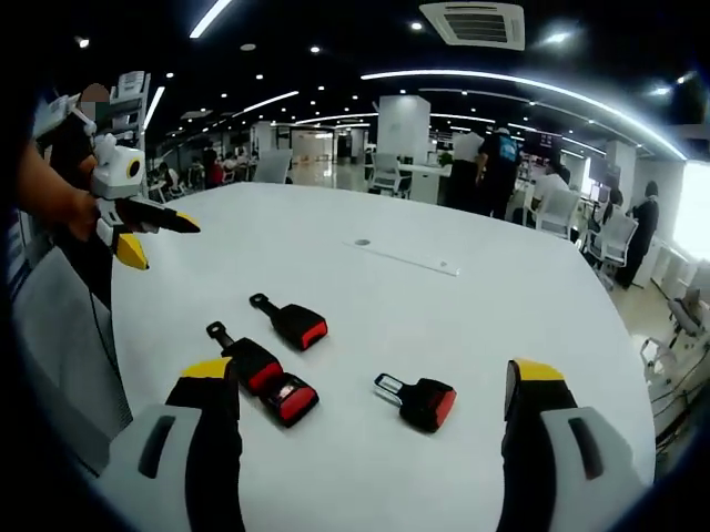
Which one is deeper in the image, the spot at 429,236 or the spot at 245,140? the spot at 245,140
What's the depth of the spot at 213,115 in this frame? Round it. 5.2 metres
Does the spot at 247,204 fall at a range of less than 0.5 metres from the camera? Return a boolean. false
